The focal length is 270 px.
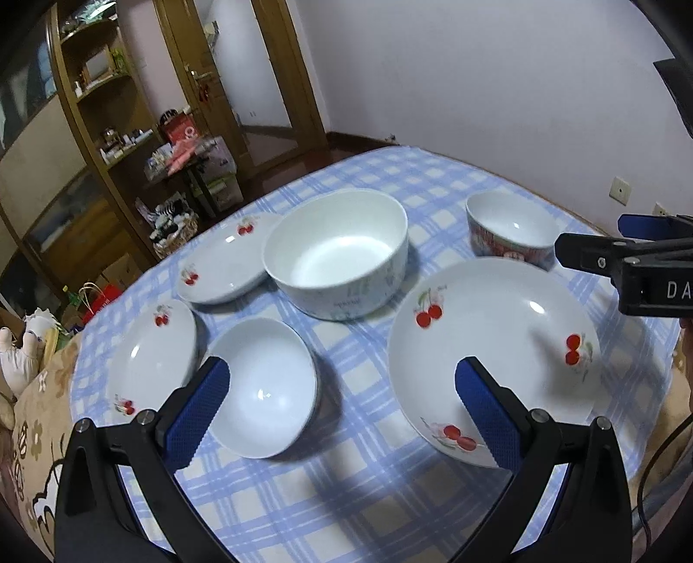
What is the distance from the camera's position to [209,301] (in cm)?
29.0

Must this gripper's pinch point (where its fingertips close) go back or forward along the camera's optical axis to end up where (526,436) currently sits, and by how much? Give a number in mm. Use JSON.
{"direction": "back", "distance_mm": 77}

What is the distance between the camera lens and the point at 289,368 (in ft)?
0.754

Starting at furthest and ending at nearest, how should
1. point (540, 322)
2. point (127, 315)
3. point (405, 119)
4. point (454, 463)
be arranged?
point (405, 119)
point (127, 315)
point (540, 322)
point (454, 463)

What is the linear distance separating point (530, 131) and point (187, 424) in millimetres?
1228

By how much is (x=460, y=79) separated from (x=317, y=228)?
1.126m

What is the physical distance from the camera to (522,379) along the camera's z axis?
0.174 m

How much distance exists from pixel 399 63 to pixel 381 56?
0.450 ft

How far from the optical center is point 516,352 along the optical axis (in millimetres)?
191

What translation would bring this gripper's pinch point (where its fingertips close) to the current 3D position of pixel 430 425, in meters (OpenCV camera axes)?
(0.063, 0.067, 0.032)

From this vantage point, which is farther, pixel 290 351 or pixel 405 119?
pixel 405 119

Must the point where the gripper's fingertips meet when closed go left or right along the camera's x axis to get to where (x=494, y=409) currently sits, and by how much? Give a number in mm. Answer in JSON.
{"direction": "right", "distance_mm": 50}

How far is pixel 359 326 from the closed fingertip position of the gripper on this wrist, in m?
0.119

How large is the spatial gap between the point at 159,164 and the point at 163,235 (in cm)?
36.8

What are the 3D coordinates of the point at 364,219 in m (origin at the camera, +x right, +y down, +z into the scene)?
(0.027, -0.075, 0.317)

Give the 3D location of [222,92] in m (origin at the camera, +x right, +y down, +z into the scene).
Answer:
(-0.845, -1.333, 1.382)

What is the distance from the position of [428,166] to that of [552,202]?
2.732ft

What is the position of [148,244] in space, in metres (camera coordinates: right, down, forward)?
(-1.039, -0.199, 1.148)

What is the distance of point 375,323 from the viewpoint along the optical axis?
0.248 metres

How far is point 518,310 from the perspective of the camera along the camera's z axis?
0.711 ft

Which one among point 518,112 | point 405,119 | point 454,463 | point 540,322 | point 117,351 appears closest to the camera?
point 454,463

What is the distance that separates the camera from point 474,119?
943 mm

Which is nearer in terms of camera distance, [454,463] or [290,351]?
[454,463]

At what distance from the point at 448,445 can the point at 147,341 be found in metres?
0.397

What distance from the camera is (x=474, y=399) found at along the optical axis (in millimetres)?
86

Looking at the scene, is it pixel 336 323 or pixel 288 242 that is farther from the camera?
pixel 288 242

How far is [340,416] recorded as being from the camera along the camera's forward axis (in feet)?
0.651
